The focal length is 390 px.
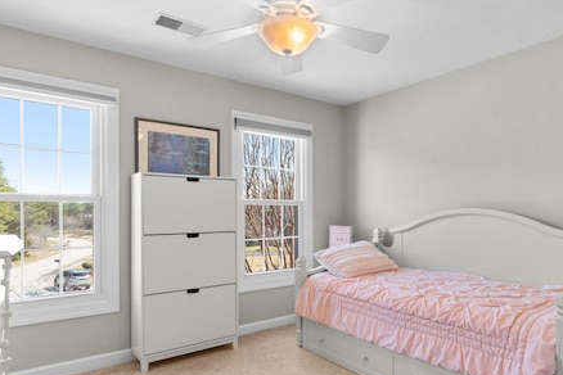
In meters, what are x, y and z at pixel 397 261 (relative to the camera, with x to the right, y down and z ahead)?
(1.12, 0.71, 3.59)

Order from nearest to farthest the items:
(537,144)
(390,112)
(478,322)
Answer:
(478,322) → (537,144) → (390,112)

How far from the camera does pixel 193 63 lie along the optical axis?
335 cm

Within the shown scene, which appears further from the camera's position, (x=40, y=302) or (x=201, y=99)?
(x=201, y=99)

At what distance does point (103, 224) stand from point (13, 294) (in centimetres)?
72

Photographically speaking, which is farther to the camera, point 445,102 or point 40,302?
point 445,102

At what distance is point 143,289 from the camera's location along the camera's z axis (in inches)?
112

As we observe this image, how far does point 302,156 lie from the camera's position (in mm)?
4177

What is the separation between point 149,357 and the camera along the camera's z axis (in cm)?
283

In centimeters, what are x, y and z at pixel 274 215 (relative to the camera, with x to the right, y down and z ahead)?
(-6, 29, 402)

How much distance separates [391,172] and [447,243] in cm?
98

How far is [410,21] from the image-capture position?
8.16 feet

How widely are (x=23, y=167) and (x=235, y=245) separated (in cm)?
158

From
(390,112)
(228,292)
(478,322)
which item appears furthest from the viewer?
(390,112)

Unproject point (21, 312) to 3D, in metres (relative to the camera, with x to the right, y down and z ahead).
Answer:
(-1.73, 0.85, 2.71)

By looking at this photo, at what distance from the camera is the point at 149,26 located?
2.72 metres

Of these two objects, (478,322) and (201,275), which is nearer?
(478,322)

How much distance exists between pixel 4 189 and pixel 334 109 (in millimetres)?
3076

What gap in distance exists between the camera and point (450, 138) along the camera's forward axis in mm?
3331

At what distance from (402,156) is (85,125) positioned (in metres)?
2.75

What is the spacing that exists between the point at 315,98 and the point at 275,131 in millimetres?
642

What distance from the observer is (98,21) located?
2669 mm

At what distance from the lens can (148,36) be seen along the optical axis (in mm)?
2871
